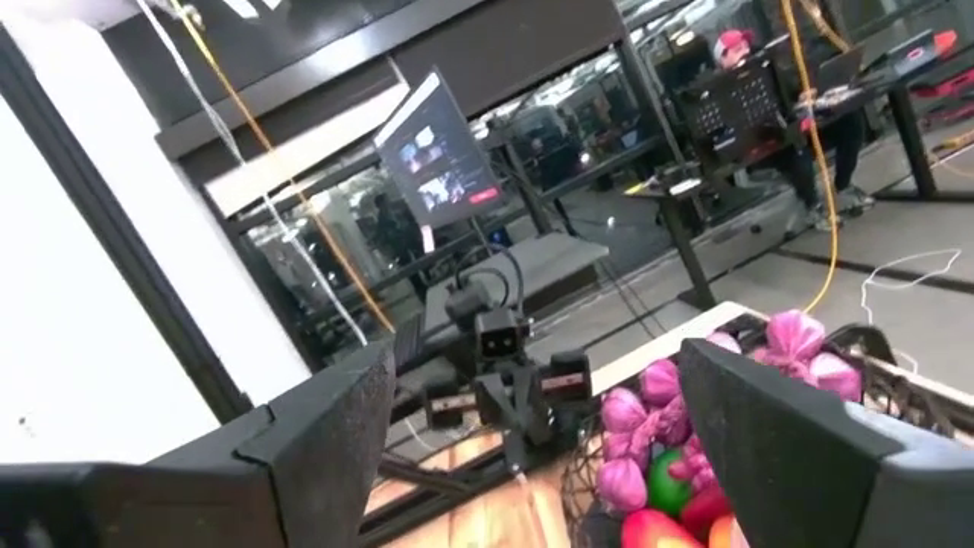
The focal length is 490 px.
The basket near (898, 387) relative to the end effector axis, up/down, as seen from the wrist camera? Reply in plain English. In the eye-in-hand camera, the up/down gap between the gripper's aim and the basket near (898, 387) is 17.6 cm down.
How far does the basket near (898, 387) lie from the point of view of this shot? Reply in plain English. The camera is separated from the basket near (898, 387) by 40.5 cm.
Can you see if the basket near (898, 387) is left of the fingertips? no
